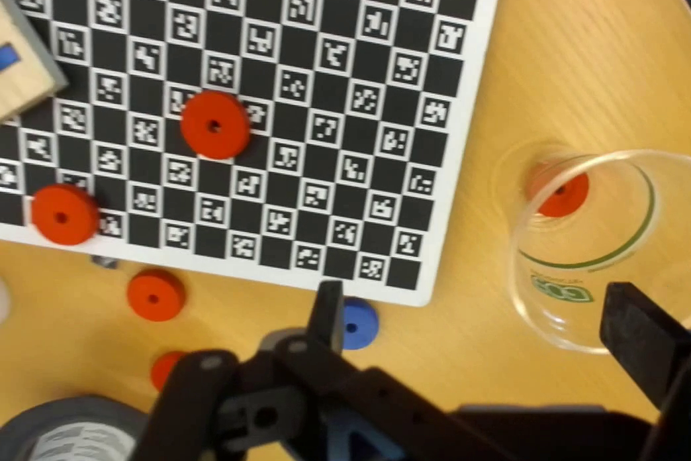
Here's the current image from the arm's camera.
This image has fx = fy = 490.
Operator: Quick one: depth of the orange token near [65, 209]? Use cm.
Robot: 27.9 centimeters, roughly.
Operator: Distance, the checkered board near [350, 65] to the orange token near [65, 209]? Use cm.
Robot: It comes to 18.3 centimeters.
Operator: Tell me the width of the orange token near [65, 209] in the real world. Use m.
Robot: Something like 0.038 meters.
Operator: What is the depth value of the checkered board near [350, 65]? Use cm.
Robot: It's about 26.5 centimeters away.
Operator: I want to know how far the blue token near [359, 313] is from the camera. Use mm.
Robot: That's 328 millimeters.
